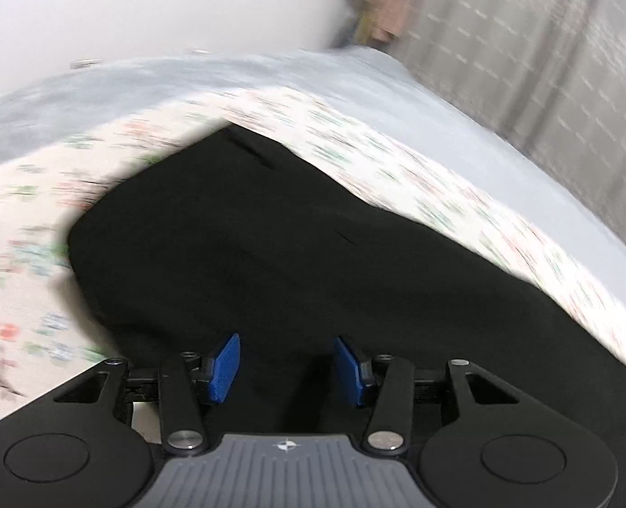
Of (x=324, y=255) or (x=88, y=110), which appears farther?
(x=88, y=110)

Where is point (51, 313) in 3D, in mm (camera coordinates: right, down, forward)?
(-125, 28, 126)

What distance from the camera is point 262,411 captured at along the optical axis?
0.12 metres

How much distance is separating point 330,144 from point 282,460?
32.9 cm

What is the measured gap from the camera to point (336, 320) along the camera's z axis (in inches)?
6.13

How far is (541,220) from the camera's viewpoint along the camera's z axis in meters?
0.47

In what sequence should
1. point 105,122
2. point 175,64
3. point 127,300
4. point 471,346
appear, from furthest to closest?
point 175,64
point 105,122
point 471,346
point 127,300

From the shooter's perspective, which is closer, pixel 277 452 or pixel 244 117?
pixel 277 452

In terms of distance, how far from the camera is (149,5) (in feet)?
2.54

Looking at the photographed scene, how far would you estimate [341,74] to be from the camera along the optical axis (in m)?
0.69

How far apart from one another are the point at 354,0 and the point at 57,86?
2.07 m

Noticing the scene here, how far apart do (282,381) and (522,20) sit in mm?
2183

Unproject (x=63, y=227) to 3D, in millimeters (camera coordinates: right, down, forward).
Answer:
(-148, -17, 162)

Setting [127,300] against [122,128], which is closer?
[127,300]

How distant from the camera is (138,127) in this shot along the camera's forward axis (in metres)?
0.27

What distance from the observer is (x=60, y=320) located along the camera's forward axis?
12.6cm

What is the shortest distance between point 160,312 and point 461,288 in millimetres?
163

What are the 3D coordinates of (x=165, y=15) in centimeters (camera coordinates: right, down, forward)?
(-47.8, -81.5, 85.3)

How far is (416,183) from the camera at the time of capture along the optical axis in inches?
13.80

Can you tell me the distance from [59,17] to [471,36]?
77.11 inches

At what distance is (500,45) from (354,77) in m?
1.46

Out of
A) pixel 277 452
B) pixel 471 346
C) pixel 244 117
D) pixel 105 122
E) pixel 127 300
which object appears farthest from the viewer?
pixel 244 117

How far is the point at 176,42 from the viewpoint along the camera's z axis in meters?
0.98
